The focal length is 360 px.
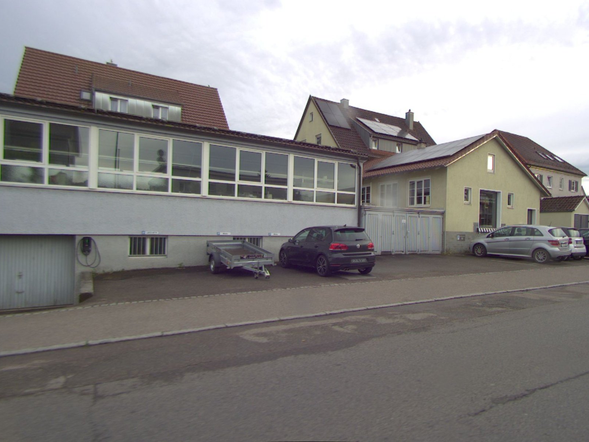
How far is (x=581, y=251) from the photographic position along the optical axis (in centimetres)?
1695

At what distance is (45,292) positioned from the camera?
11155 mm

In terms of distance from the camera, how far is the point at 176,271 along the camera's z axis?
461 inches

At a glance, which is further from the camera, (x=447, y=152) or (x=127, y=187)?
(x=447, y=152)

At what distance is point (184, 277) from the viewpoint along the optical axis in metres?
10.2

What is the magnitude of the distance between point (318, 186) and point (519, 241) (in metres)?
9.32

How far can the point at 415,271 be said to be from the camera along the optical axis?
11380mm

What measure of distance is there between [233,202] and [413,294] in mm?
7615

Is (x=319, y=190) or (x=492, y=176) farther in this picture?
(x=492, y=176)

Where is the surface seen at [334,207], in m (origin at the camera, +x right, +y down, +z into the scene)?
(1.75, -0.58, 15.63)

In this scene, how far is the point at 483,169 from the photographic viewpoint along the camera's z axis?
19905 mm

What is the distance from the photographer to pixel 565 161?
40.8 metres

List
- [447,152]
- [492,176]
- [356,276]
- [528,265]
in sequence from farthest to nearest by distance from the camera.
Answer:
1. [492,176]
2. [447,152]
3. [528,265]
4. [356,276]

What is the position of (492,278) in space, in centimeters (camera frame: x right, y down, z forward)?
(595, 166, 1058)

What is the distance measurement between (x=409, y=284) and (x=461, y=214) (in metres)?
11.5

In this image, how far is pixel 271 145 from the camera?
14091mm

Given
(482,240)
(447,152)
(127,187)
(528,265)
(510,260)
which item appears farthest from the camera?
(447,152)

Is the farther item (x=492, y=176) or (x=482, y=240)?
(x=492, y=176)

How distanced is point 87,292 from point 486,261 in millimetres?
13862

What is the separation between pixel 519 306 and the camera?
7.05 m

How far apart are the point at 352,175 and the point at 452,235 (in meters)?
6.68

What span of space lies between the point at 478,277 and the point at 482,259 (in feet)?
16.0

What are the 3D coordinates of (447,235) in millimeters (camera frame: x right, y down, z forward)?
(7946, 751, 18438)
